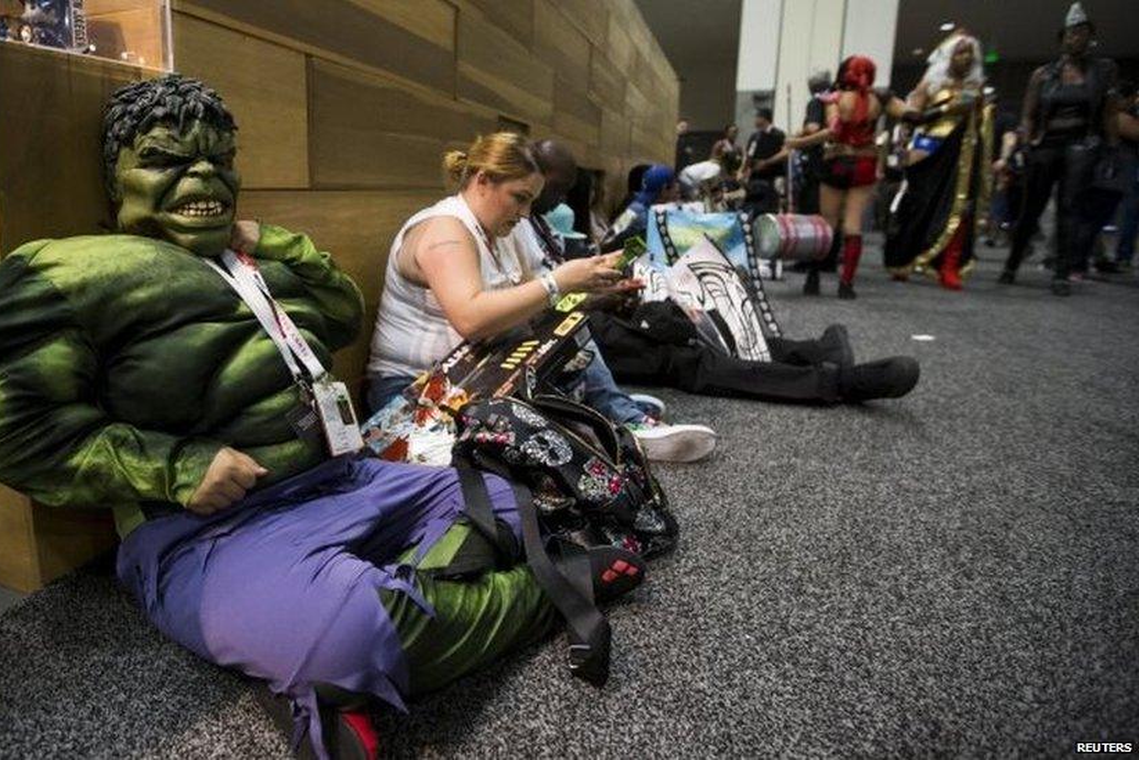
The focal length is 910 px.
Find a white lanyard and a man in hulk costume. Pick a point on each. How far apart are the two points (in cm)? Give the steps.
White lanyard: pixel (270, 316), depth: about 149.9 cm
Man in hulk costume: pixel (226, 442), depth: about 144.5 cm
Offset across the image: about 21.2 cm
Depth offset = 149.9 - 144.5 = 5.4 cm
Distance = sqrt(offset across the image^2 + depth offset^2) = sqrt(21.2^2 + 5.4^2) = 21.9 cm
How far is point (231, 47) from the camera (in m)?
1.864
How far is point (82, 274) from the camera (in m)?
1.319
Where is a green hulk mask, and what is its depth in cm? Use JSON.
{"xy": [172, 164], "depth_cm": 144.1}
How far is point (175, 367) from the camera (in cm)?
138.2
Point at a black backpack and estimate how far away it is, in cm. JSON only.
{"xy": [565, 501], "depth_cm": 168.2}
